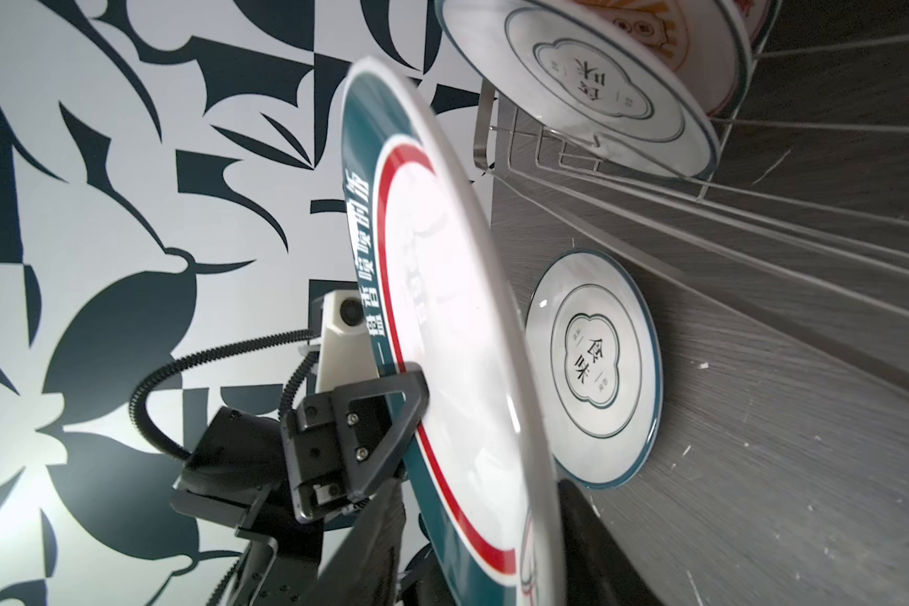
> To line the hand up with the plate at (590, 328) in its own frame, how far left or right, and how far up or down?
10.2 centimeters right / 8.0 centimeters down
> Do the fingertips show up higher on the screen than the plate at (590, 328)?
No
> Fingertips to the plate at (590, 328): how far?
Roughly 24.5 centimeters
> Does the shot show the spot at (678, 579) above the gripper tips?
No
